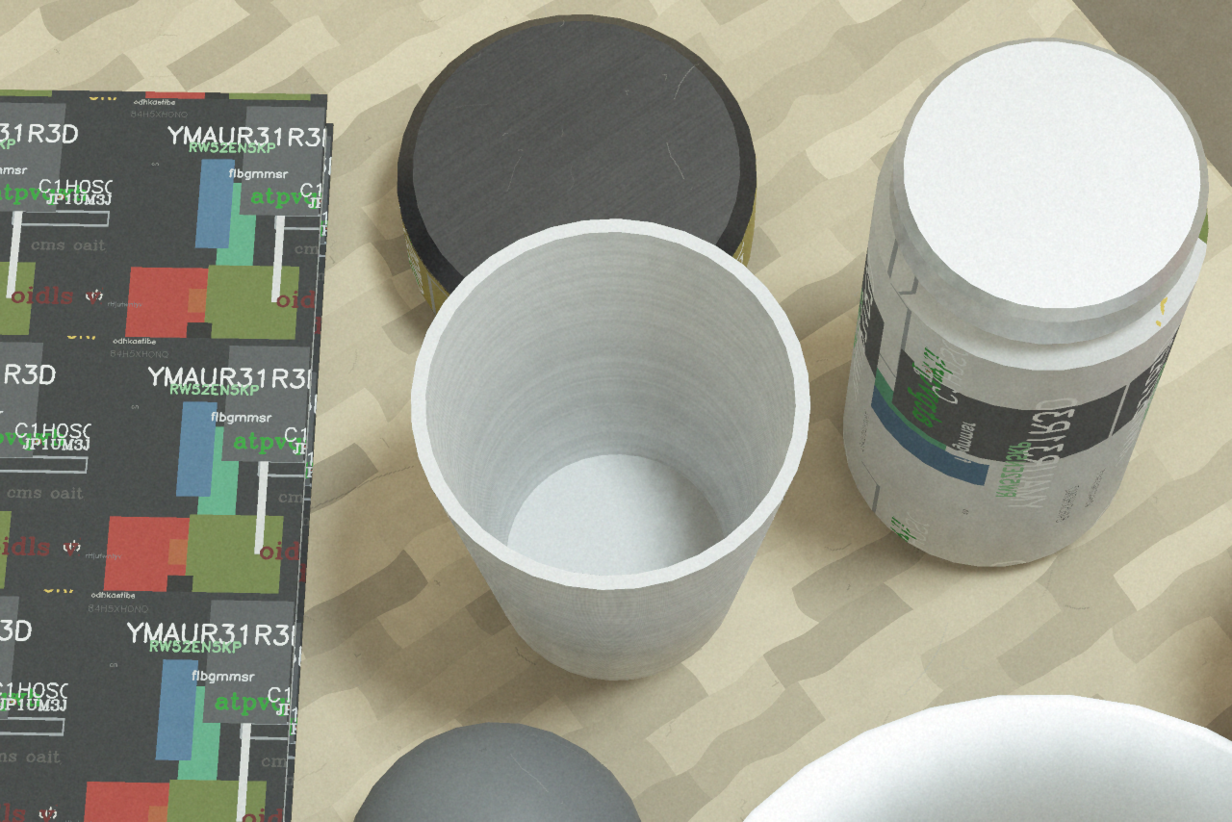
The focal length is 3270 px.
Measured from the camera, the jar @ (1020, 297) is 63 centimeters away.
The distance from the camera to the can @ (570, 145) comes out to 77 centimeters.
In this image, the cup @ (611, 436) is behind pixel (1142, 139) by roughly 12 centimeters.
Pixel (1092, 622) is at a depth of 76 centimeters.
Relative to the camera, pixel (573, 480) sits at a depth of 77 centimeters.
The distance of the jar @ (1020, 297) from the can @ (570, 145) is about 17 centimeters.
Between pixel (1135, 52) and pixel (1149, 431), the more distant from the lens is pixel (1135, 52).
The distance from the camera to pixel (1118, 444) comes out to 71 centimeters.
